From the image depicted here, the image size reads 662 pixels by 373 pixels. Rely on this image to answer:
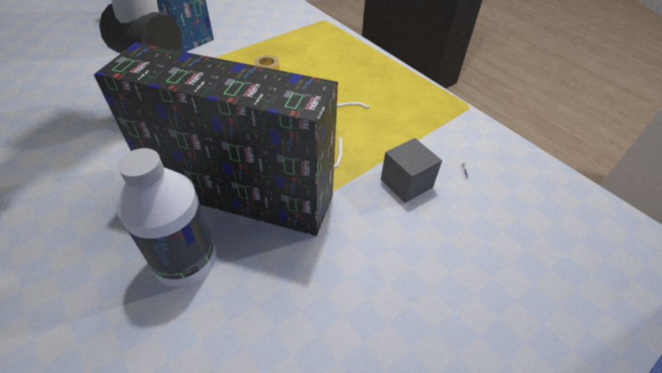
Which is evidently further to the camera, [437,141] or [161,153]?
[437,141]

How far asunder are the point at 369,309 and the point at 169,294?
7.60 inches

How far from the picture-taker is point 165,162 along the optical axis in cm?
40.6

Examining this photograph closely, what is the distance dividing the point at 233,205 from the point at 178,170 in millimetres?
68

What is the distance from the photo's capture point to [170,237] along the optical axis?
0.322 m

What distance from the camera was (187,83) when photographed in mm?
335

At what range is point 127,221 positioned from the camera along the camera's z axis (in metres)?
0.308

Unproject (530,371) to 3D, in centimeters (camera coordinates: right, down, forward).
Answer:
(17.2, 16.0, 33.6)

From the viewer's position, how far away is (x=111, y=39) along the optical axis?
0.459 metres

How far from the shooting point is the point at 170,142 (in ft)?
1.244

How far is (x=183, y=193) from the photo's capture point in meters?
0.321

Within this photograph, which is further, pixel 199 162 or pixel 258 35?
pixel 258 35

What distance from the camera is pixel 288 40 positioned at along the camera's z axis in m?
0.709

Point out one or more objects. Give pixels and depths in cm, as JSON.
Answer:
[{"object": "bottle", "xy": [165, 219], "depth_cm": 30.9}, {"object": "block", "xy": [410, 169], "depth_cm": 43.0}, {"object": "box", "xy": [230, 130], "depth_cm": 34.1}]

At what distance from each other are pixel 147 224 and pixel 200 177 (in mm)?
109

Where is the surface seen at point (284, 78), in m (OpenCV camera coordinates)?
(-0.042, -0.096, 0.345)

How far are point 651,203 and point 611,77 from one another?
116.2 centimetres

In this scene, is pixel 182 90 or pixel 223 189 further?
pixel 223 189
